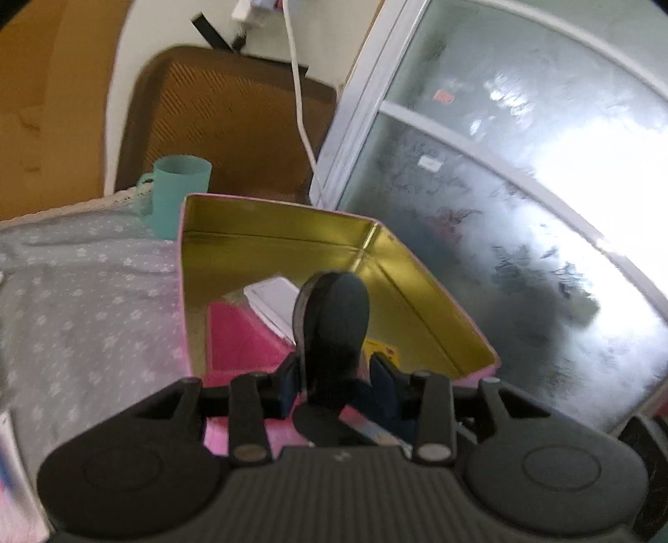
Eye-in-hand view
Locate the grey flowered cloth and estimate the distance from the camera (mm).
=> x=84, y=300, 240 millimetres
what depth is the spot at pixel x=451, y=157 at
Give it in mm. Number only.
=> 439
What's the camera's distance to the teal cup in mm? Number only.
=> 338
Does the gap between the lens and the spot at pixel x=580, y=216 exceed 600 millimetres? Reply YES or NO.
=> NO
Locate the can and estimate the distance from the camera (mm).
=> Not in the image
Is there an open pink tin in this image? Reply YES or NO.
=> YES
